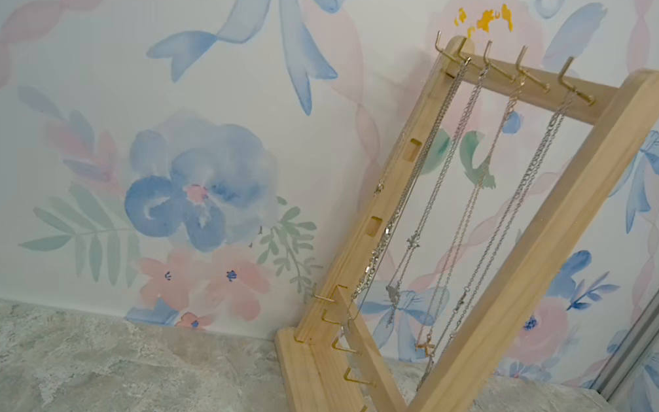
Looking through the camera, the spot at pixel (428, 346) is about 64 cm away.
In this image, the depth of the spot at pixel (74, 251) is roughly 44 cm.
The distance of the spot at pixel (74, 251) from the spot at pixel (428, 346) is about 47 cm.
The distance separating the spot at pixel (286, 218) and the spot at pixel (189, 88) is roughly 16 cm.
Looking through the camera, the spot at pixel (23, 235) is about 42 cm away.
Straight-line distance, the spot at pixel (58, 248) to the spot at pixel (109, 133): 12 cm.
